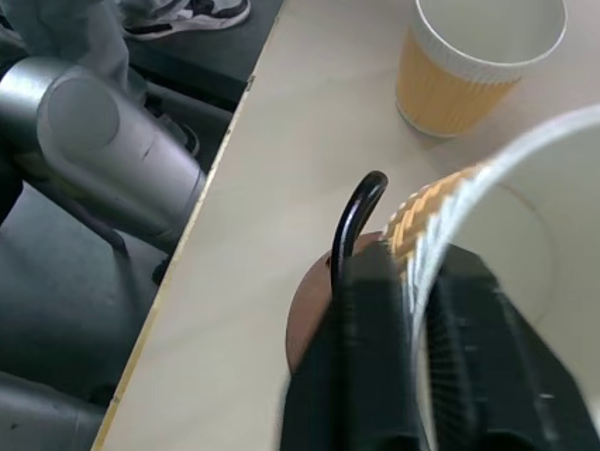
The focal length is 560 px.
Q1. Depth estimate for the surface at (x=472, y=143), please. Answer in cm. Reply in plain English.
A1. Close to 31.8 cm.

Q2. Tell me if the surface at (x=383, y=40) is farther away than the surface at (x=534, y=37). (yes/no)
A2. yes

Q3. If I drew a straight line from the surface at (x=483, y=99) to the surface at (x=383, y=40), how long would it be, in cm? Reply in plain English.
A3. Just about 9.4 cm.

